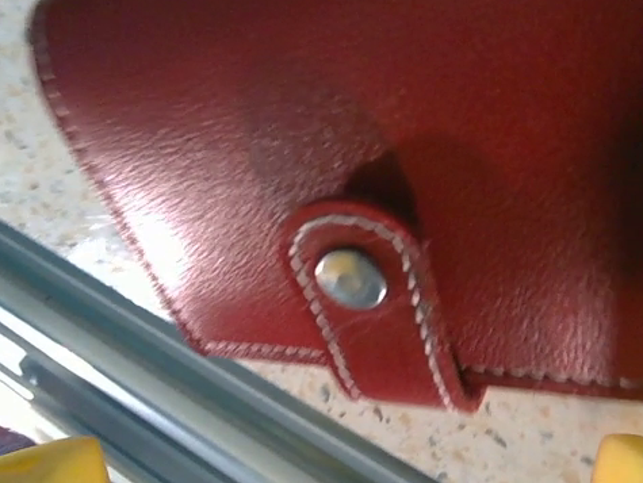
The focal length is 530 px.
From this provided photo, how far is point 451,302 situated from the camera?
7.1 centimetres

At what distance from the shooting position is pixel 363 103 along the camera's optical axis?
64mm

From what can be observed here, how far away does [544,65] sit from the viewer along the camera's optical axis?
0.054 m

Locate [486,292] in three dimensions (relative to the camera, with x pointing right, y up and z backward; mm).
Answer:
(22, -7, -69)

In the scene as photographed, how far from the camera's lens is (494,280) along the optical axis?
0.222 ft

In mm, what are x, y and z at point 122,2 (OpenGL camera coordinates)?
(-28, 34, -77)

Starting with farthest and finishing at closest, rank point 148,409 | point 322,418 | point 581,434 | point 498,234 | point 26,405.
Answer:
point 26,405 > point 148,409 > point 322,418 > point 581,434 > point 498,234

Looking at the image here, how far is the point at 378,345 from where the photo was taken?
7.8cm

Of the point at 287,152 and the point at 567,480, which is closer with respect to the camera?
the point at 287,152

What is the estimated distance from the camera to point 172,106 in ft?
0.258

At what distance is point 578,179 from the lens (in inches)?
2.27

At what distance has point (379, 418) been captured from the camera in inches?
4.62

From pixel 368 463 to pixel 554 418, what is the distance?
0.065 m

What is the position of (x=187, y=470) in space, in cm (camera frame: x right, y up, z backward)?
(-4.6, -7.8, -17.8)

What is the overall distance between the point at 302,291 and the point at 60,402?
0.174 meters

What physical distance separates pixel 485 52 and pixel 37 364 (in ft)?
0.677

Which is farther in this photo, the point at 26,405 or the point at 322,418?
the point at 26,405

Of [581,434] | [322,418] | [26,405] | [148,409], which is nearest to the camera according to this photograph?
[581,434]

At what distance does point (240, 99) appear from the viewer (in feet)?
0.238

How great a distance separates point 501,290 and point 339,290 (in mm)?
22

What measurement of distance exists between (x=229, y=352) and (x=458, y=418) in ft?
0.158

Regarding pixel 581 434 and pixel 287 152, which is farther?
pixel 581 434

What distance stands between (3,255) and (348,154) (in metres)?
0.176
